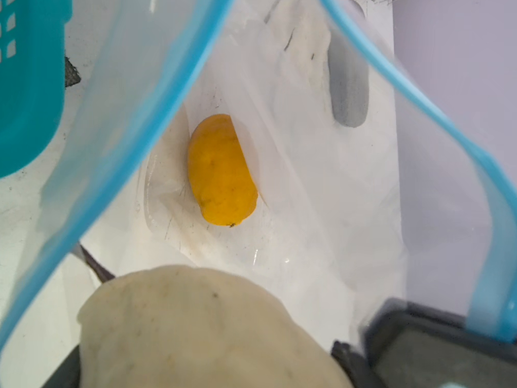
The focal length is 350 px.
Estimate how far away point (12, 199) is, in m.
0.220
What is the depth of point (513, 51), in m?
0.558
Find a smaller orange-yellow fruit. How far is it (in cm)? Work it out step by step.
Location: (222, 169)
Opposite edges: (200, 123), (237, 225)
Size in pixels = √((237 − 200)² + (225 − 123)²) = 109 px
Real size ≈ 8.3 cm
Distance = focal length × real size ÷ size in pixels = 350 × 8.3 ÷ 109 = 26.7 cm
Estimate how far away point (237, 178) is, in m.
0.268
